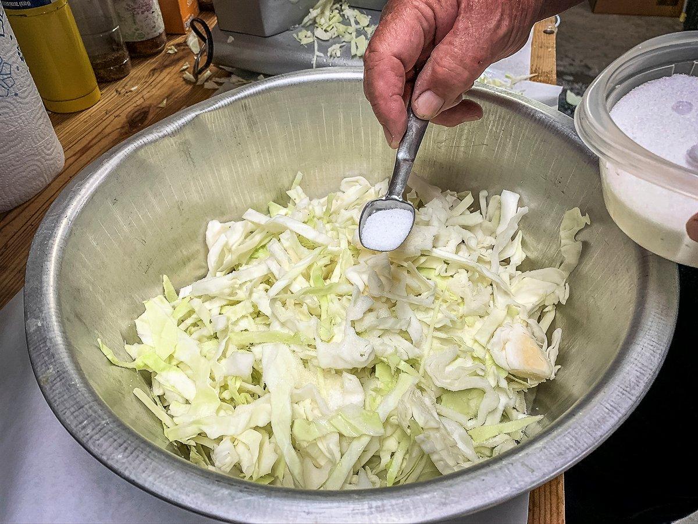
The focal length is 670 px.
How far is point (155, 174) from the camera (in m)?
0.402
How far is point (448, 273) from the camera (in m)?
0.421
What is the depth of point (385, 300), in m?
0.406
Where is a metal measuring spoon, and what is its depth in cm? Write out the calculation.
Pixel: (398, 175)
Endpoints: (370, 248), (420, 118)
Apparent size = sqrt((420 - 370)^2 + (248 - 118)^2) = 139 px
Physical size: about 8.0 cm
Distance = focal length * physical size / apparent size = 670 * 8.0 / 139 = 38.6 cm
